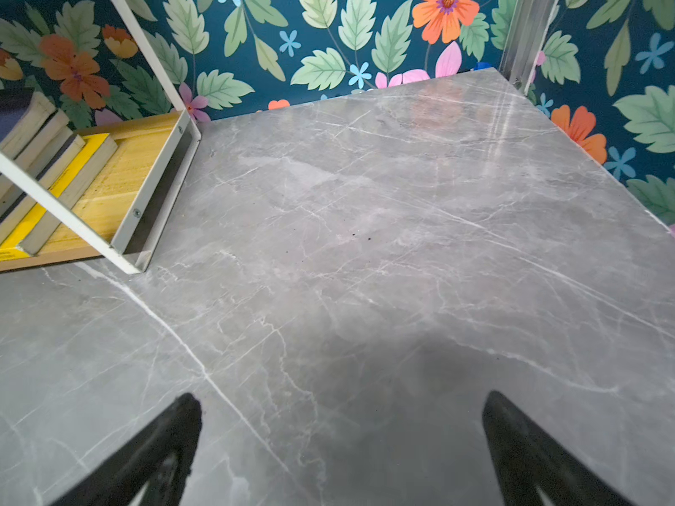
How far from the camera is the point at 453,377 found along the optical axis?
164 millimetres

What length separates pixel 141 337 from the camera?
0.207 m

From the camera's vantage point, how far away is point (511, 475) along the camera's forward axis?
0.065m

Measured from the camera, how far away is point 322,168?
0.965ft

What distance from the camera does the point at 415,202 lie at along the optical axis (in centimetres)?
24.8

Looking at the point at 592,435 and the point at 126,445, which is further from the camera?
the point at 592,435

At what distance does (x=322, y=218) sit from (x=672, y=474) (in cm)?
23.6

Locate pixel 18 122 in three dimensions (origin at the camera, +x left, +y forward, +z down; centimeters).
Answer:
(26.2, 23.2, -10.0)

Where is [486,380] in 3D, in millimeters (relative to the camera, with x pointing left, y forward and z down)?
(-83, 161, 66)

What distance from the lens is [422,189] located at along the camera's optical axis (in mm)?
257

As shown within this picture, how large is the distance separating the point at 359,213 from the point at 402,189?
4.7cm

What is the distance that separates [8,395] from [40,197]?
0.424 ft

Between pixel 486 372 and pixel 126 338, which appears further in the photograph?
pixel 126 338

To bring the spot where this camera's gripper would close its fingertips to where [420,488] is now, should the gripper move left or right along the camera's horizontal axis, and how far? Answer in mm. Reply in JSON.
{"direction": "right", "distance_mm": 40}

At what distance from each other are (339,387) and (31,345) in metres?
0.235

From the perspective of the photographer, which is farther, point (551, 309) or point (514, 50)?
point (514, 50)

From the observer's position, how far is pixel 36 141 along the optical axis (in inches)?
9.49

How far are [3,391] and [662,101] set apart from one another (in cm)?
55.8

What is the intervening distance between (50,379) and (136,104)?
0.365m

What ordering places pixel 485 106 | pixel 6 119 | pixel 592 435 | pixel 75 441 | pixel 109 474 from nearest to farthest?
pixel 109 474 < pixel 592 435 < pixel 75 441 < pixel 6 119 < pixel 485 106

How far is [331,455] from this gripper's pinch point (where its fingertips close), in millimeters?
74

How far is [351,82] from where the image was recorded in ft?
1.337

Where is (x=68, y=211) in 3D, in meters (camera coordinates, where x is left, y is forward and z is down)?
(0.175, 0.185, -0.025)

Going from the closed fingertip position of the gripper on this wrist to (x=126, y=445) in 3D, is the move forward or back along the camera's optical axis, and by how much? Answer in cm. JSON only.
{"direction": "back", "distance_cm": 2.7}

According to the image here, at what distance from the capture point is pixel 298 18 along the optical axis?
35.1 centimetres

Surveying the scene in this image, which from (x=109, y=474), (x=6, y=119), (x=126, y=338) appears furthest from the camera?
(x=6, y=119)

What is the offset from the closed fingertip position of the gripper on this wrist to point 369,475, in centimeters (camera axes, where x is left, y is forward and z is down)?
(-1.7, 4.8, 5.5)
